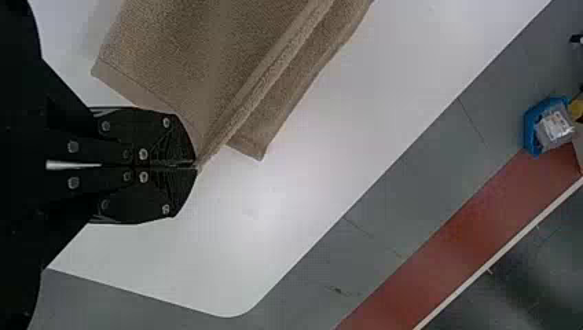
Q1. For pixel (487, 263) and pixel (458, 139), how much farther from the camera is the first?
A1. That's about 0.81 m.

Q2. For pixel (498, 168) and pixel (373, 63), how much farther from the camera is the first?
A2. That's about 1.52 m.

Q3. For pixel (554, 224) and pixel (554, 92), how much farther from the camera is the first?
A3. That's about 0.80 m.

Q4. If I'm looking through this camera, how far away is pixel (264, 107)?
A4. Its depth is about 0.30 m.

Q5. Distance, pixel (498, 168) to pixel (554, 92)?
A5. My estimate is 0.51 m.

